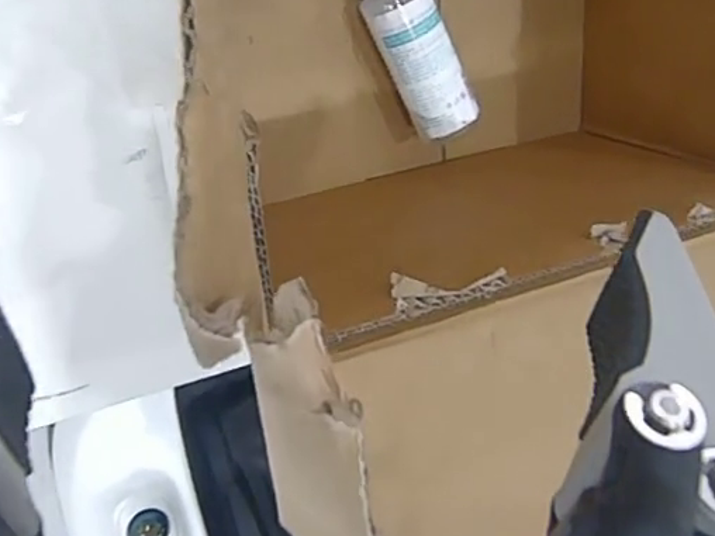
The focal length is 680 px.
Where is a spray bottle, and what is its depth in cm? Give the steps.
Pixel: (400, 7)
Opposite edges: (374, 37), (437, 8)
Size in the image = √((437 - 374)² + (37 - 8)²) = 69 px
Physical size ≈ 3.6 cm
Distance from the camera = focal length · physical size / size in the image = 680 · 3.6 / 69 = 35.5 cm
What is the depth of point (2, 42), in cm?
33.3
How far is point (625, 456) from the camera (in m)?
0.08
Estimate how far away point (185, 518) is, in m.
0.75
